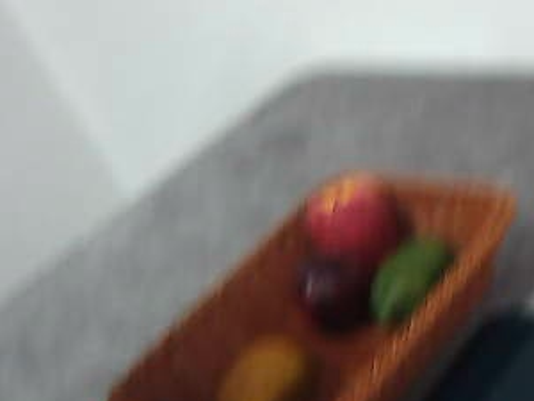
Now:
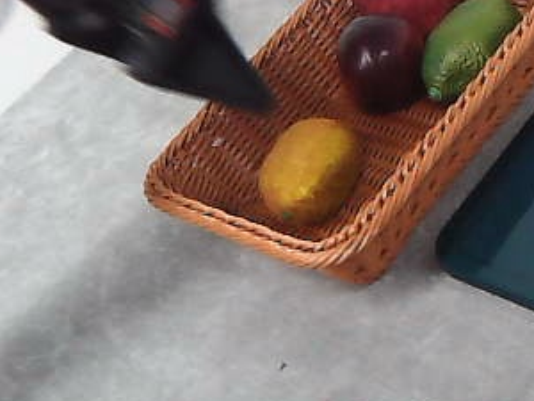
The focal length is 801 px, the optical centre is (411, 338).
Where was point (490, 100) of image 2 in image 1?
[433, 326]
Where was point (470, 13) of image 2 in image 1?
[413, 252]
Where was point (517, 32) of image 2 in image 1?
[454, 269]
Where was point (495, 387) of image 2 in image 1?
out of view
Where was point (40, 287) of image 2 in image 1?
out of view
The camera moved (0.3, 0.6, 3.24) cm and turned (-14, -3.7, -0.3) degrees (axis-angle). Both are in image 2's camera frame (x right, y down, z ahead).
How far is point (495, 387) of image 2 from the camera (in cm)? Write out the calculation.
In image 1: out of view, so can't triangulate
Depth ~ 42.2 cm
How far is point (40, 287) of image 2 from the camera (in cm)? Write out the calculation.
In image 1: out of view, so can't triangulate
Depth ~ 59.4 cm
